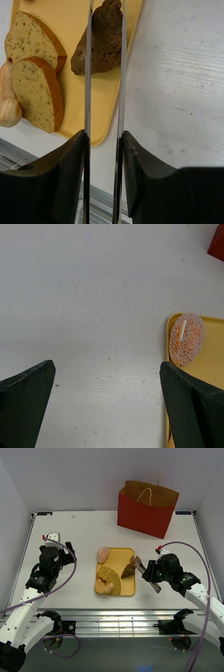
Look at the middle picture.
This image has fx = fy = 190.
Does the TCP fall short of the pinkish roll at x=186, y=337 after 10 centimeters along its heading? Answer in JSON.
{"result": true}

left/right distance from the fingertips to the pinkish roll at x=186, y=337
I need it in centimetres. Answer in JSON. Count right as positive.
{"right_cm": 13.7}

